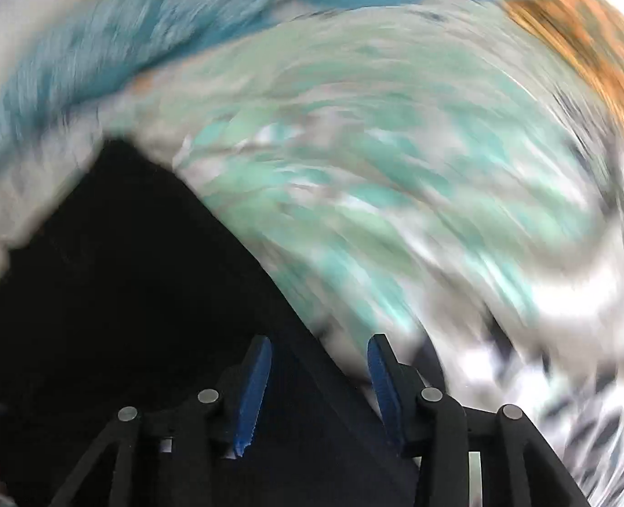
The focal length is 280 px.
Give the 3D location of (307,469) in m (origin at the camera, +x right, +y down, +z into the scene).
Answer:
(-0.003, 0.115, 0.117)

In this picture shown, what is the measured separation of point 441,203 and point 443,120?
0.091 metres

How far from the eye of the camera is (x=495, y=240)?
0.521 ft

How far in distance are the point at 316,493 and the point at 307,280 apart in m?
0.125

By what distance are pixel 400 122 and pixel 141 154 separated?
0.761 ft

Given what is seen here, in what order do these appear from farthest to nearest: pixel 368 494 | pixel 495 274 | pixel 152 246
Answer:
pixel 152 246 > pixel 495 274 > pixel 368 494

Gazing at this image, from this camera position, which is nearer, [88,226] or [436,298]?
[436,298]

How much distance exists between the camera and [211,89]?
246 mm

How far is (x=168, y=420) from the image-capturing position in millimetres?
64

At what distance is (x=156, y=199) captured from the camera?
0.193m

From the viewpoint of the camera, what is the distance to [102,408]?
12.3 cm

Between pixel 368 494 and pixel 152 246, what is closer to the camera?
pixel 368 494

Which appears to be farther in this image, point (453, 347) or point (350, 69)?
point (350, 69)

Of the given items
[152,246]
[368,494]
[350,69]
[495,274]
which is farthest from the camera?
[350,69]

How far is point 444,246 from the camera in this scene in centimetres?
16.1

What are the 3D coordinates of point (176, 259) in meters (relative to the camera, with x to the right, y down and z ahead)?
(-0.090, 0.003, 0.171)

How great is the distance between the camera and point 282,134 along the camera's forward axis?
0.672 feet

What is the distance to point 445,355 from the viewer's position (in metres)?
0.136

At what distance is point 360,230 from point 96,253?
7.96 inches

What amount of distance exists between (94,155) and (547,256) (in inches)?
17.36

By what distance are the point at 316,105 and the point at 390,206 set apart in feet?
0.374

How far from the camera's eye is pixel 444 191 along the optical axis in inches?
6.92

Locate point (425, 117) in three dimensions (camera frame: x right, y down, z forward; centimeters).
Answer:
(9.5, -11.7, 20.4)
